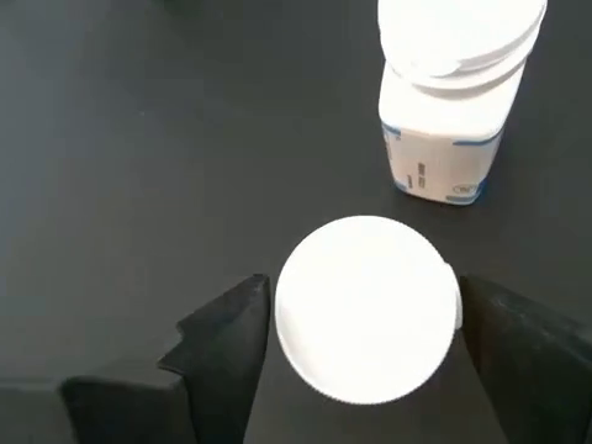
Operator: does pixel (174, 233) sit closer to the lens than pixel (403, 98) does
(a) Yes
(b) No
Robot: (b)
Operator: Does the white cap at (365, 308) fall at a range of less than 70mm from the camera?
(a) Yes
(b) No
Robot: (b)
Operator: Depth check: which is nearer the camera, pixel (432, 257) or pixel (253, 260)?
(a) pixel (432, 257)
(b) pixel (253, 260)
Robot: (a)
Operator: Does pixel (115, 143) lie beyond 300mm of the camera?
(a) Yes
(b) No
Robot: (b)
